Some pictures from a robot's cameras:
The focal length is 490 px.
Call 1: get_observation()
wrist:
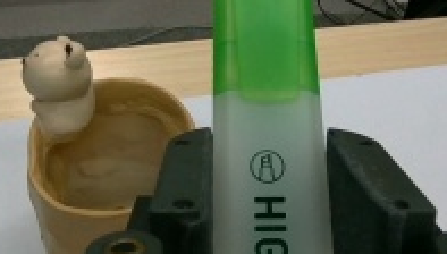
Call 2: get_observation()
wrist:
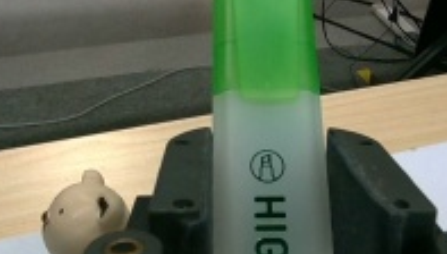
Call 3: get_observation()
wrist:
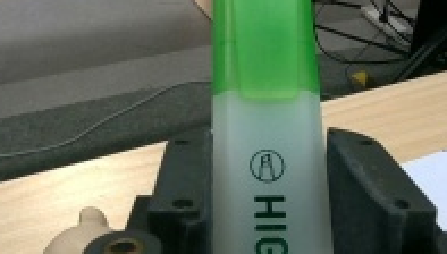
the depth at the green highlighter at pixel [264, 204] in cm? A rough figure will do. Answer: 9
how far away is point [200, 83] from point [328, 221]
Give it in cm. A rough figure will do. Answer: 161
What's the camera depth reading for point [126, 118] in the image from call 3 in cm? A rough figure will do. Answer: 153
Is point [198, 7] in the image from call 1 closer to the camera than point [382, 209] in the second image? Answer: No.
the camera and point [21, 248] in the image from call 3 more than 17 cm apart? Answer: Yes.
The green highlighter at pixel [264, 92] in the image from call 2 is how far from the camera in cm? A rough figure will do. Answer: 10
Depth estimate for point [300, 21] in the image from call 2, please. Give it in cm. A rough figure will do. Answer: 10
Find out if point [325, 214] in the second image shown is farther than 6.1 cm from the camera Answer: Yes.
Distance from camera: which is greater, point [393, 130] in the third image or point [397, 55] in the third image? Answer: point [397, 55] in the third image
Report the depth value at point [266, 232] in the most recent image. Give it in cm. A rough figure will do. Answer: 9
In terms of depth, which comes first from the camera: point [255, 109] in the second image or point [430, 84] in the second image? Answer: point [255, 109] in the second image
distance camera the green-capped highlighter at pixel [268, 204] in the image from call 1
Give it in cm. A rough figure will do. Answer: 9
